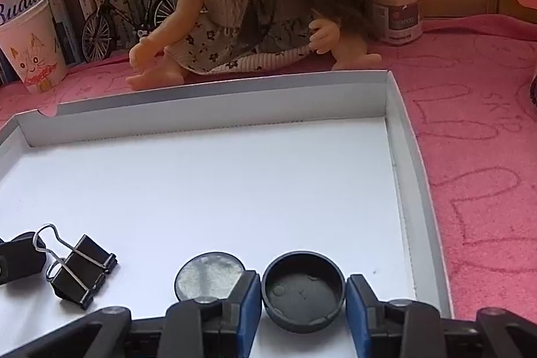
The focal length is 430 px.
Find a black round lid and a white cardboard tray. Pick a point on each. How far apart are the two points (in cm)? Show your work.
Black round lid: pixel (302, 286), depth: about 15.9 cm
White cardboard tray: pixel (258, 170), depth: about 25.0 cm
Difference across the image: about 5.3 cm
Depth difference = 25.0 - 15.9 = 9.1 cm
Distance = sqrt(difference across the image^2 + depth difference^2) = sqrt(5.3^2 + 9.1^2) = 10.5 cm
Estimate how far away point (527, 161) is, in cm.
23.1
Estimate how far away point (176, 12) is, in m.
0.351
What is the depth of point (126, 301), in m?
0.186
